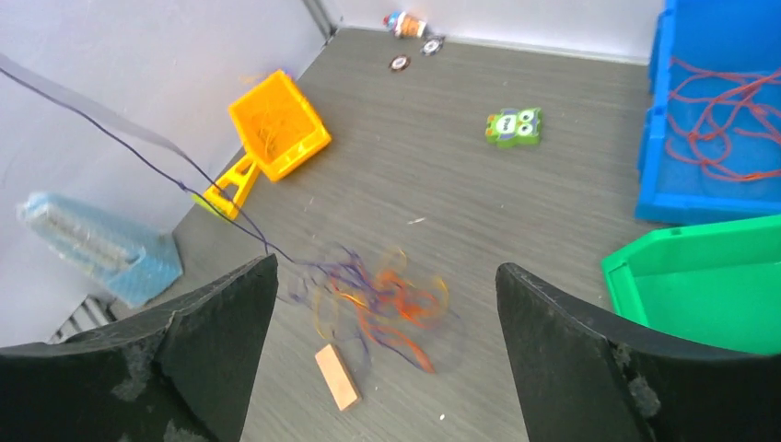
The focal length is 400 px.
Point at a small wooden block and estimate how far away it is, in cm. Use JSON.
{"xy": [345, 393], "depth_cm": 44.4}
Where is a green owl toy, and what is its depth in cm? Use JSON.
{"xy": [513, 126], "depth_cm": 53.1}
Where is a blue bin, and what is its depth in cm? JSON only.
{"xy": [719, 34], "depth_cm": 43.0}
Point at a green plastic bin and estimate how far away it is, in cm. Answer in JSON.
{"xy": [693, 278], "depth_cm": 38.3}
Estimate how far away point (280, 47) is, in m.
0.840
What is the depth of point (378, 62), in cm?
74.3
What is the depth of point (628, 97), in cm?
50.9
